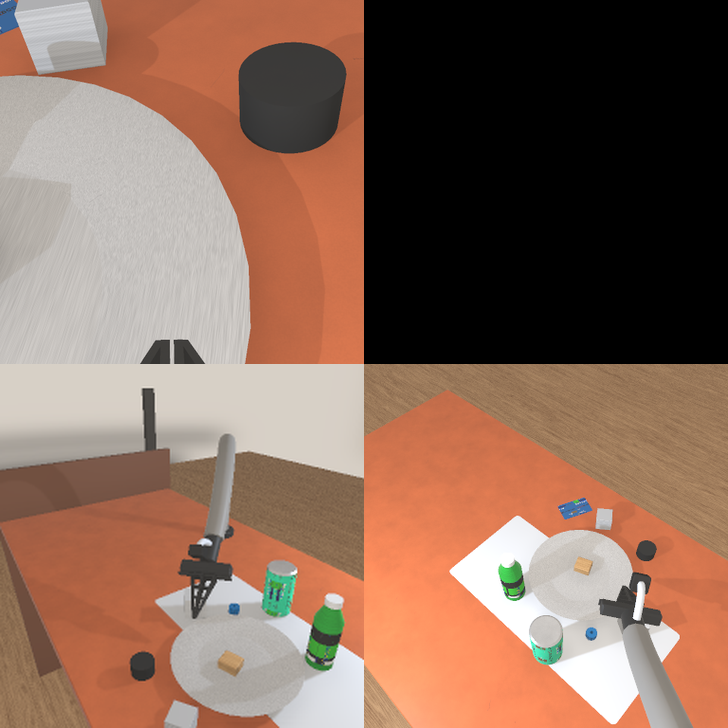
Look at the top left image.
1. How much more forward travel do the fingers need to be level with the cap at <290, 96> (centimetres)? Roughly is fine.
10 centimetres forward.
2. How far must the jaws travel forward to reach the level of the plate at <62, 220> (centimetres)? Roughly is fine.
The plate at <62, 220>: 9 centimetres.
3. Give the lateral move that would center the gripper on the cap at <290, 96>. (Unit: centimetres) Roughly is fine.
Maybe 5 centimetres right.
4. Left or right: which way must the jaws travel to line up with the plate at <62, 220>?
Looks like left.
